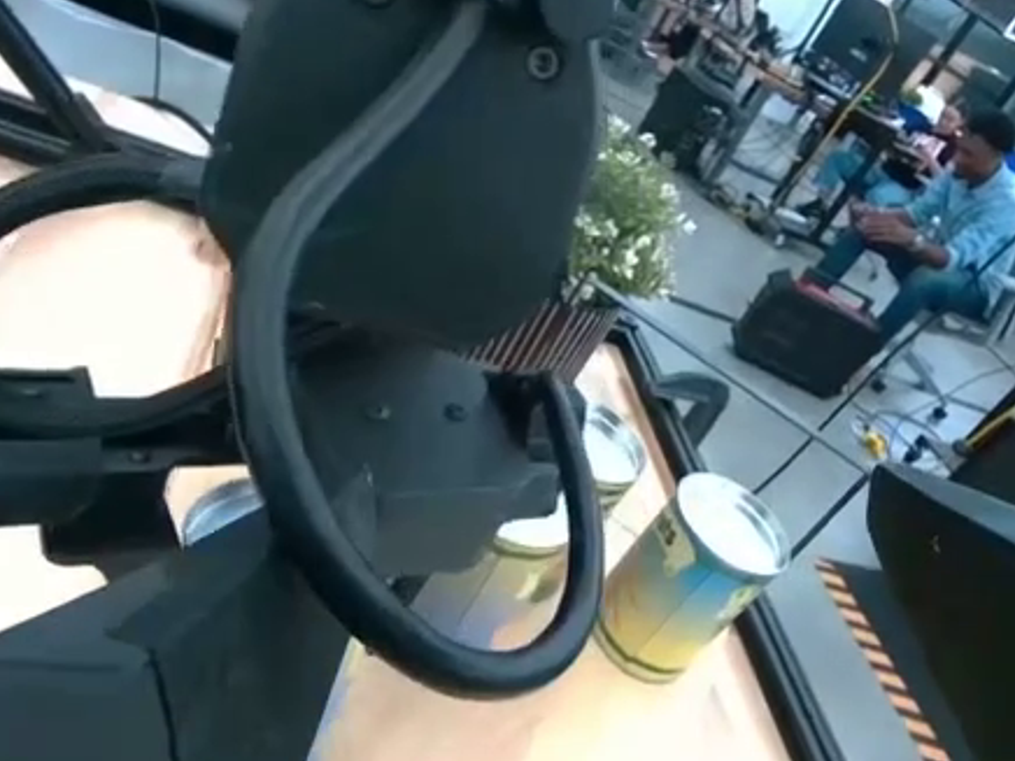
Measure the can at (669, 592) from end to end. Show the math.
Real span ~ 11.6 cm
Edge pixels: (611, 656), (756, 499)
Apparent span = sqrt((756 - 611)**2 + (656 - 499)**2) = 214 px
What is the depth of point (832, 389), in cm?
322.2
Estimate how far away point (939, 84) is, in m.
4.813
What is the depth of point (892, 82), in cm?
436.5
